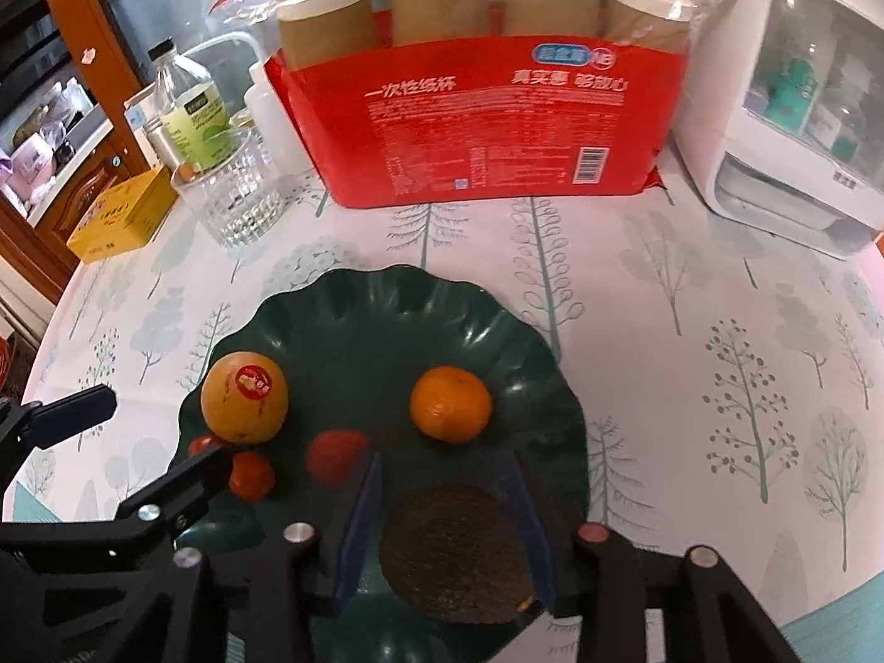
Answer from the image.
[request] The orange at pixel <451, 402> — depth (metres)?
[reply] About 0.180m.
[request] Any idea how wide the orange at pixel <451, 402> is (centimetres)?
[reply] About 4.0cm.
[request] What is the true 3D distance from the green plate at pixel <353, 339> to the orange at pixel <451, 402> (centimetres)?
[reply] About 8.4cm.
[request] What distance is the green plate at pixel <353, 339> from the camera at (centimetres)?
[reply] About 23.1cm.
